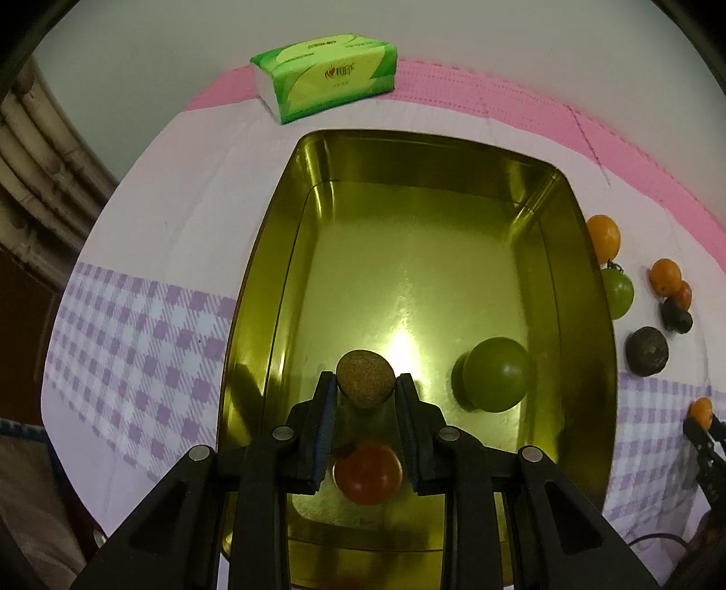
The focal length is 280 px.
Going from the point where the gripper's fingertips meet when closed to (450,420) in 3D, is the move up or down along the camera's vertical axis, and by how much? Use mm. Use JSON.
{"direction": "down", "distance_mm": 24}

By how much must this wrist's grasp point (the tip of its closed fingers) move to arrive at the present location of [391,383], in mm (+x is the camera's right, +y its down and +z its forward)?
(12, -2, -15)

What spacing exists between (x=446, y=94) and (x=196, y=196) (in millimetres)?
285

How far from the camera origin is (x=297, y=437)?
77mm

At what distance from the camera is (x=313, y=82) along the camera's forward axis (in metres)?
0.192

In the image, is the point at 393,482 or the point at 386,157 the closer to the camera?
the point at 393,482

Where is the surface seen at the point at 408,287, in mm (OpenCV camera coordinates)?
(25, -11, 158)

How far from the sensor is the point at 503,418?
0.131m

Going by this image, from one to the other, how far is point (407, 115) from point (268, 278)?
215 millimetres

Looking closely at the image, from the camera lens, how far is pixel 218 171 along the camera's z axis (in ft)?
0.664

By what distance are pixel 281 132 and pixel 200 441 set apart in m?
0.258

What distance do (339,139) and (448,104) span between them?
18.0 centimetres

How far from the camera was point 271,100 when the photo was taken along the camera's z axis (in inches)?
8.30

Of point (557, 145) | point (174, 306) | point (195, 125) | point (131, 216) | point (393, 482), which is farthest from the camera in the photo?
point (195, 125)

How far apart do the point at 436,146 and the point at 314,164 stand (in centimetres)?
7.8

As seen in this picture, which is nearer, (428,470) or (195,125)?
(428,470)

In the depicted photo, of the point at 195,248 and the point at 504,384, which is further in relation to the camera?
the point at 195,248

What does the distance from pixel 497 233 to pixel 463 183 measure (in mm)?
42

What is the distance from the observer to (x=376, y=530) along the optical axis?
0.368 feet

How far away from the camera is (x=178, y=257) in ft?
0.563

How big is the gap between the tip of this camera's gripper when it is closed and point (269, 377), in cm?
5.0

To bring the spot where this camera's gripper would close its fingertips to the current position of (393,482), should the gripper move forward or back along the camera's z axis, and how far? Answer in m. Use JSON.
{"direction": "back", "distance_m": 0.026}

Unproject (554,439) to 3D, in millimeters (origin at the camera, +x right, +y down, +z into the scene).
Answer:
(113, 79, 124)

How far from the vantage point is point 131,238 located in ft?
0.601

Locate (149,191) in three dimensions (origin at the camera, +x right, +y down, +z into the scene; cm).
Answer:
(-21.8, -11.7, 20.3)

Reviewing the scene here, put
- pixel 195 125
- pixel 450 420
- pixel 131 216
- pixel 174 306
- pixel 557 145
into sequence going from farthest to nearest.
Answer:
pixel 195 125, pixel 557 145, pixel 131 216, pixel 174 306, pixel 450 420

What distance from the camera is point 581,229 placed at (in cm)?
12.2
